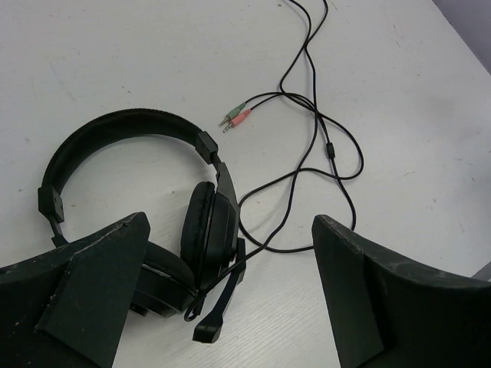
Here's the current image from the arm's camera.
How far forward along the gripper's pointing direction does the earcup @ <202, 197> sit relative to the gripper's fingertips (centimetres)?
7.5
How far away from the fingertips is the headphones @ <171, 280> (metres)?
0.091
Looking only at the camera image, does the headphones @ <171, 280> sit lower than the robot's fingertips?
yes
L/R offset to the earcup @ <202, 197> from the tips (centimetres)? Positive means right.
-2.7
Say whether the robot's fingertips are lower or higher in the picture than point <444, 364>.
higher
